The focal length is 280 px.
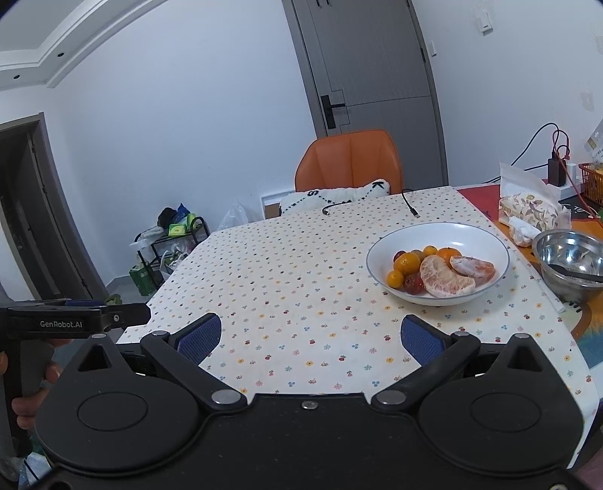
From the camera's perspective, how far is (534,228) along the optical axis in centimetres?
35.4

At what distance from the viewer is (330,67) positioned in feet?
5.18

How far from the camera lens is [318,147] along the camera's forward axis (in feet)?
3.92

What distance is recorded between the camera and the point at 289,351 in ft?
1.05

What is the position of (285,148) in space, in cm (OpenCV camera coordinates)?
(-16.7, -68.9, 185.5)

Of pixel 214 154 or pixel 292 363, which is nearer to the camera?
pixel 292 363

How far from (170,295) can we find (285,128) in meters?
1.58

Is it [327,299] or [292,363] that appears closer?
[292,363]

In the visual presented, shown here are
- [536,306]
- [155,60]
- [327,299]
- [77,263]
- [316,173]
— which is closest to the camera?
[536,306]

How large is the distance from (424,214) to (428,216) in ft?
0.06

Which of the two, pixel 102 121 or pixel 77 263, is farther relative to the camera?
pixel 77 263

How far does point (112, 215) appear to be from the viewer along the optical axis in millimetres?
2147

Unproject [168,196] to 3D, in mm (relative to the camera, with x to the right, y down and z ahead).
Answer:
(-1145, -422, 2047)

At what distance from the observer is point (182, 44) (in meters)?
1.51

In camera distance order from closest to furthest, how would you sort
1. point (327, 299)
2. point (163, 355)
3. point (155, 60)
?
point (163, 355) → point (327, 299) → point (155, 60)

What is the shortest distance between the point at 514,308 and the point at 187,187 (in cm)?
217.9

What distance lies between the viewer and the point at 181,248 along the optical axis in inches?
77.83

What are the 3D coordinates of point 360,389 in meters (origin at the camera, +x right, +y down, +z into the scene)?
(0.049, 0.138, 0.249)

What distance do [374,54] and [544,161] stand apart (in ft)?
4.32

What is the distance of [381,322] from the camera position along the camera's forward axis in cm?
33.0

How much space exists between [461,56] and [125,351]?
167.6 cm

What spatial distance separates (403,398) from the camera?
0.182 ft

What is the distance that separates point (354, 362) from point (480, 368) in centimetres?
22.3
